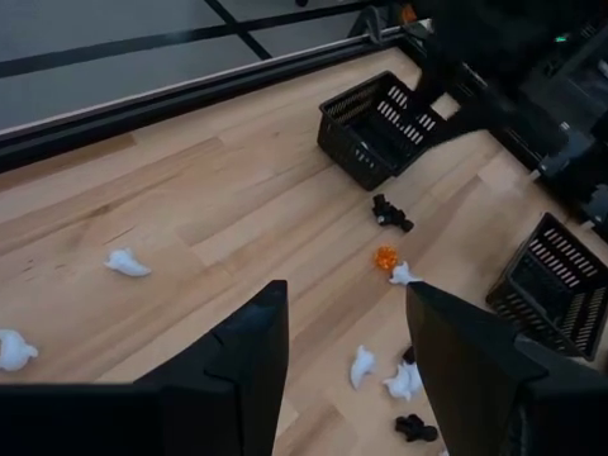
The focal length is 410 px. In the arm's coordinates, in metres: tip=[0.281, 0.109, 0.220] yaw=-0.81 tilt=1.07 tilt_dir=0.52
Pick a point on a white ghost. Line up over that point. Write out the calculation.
White ghost: at (15, 350)
Where the gripper would land: (199, 452)
Error right in the picture ~ -0.126 m
Error up in the picture ~ 0.047 m
Picture right, in the arm's axes = (cos(yaw), sin(yaw)) = (cos(-0.81), sin(-0.81)) = (0.689, -0.724)
Picture up, in the arm's axes = (-sin(yaw), cos(yaw)) = (0.724, 0.689)
Move = error right * picture right + error up * picture up = -0.126 * (0.689, -0.724) + 0.047 * (0.724, 0.689) = (-0.053, 0.124) m
Goal = tip + move = (0.281, 0.109) + (-0.053, 0.124) = (0.228, 0.233) m
Length of the move = sqrt((-0.053)**2 + 0.124**2) = 0.135 m
Lined up before moving (within 0.02 m)? 0.135 >= 0.02, so no
